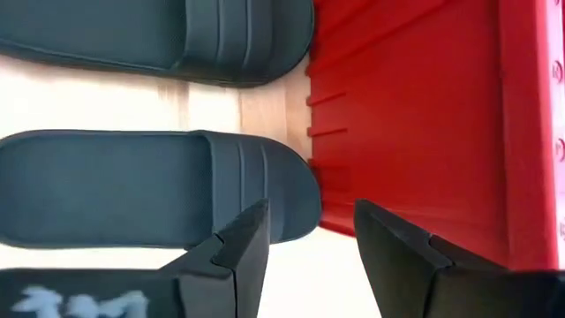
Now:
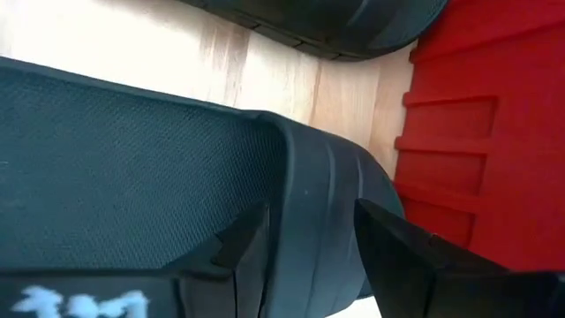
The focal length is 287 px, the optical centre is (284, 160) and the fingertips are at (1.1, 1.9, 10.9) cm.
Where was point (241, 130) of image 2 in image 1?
[189, 144]
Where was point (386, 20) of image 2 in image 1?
[267, 60]
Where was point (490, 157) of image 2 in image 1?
[349, 129]
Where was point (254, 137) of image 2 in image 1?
[197, 147]
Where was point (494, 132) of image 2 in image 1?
[350, 113]
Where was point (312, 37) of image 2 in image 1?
[225, 79]
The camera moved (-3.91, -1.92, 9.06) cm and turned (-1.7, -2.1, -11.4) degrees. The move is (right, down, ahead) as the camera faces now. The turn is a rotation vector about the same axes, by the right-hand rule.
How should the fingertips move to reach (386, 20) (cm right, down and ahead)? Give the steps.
In image 1: (267, 60)
Lens distortion: small
Corrected for the turn = (267, 60) rotated by (1.7, 2.1, 11.4) degrees = (298, 50)
Parallax in x = 298 - 386 = -88 px
Pixels from centre = 298 - 284 = 14 px
Depth = (focal length * move right - pixels from centre * move ahead) / parallax = (287 * (-3.91) - 14 * 9.06) / (-88) = (-1122.17 - 126.84) / (-88) = -1249.01 / (-88) = 14.2 cm
Right of the camera = (x - centre x) * depth / focal length = (386 - 284) * 14.2 / 287 = 5.0 cm
Down from the camera = (y - centre y) * depth / focal length = (20 - 160) * 14.2 / 287 = -6.9 cm
From the fingertips = (right, down, depth) - fingertips = (5.0, -6.9, 14.2) - (1.1, 1.9, 10.9) = (3.9, -8.8, 3.3) cm
Between the fingers? no
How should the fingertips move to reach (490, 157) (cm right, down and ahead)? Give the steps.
In image 1: (349, 129)
Lens distortion: small
Corrected for the turn = (349, 129) rotated by (1.7, 2.1, 11.4) degrees = (366, 135)
Parallax in x = 366 - 490 = -124 px
Pixels from centre = 366 - 284 = 82 px
Depth = (focal length * move right - pixels from centre * move ahead) / parallax = (287 * (-3.91) - 82 * 9.06) / (-124) = (-1122.17 - 742.92) / (-124) = -1865.09 / (-124) = 15.0 cm
Right of the camera = (x - centre x) * depth / focal length = (490 - 284) * 15.0 / 287 = 10.8 cm
Down from the camera = (y - centre y) * depth / focal length = (157 - 160) * 15.0 / 287 = -0.2 cm
From the fingertips = (right, down, depth) - fingertips = (10.8, -0.2, 15.0) - (1.1, 1.9, 10.9) = (9.7, -2.1, 4.1) cm
Between the fingers? no
